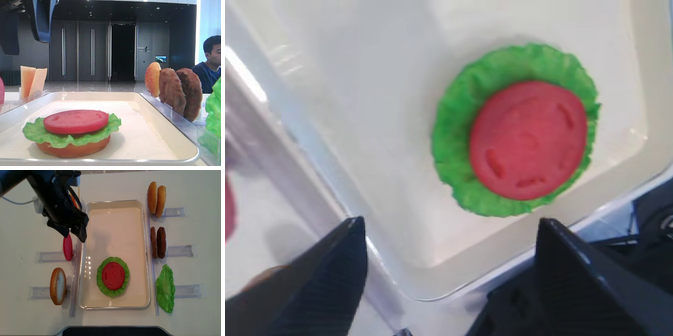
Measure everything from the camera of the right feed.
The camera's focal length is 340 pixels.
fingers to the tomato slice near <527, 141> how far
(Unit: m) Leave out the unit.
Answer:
0.107
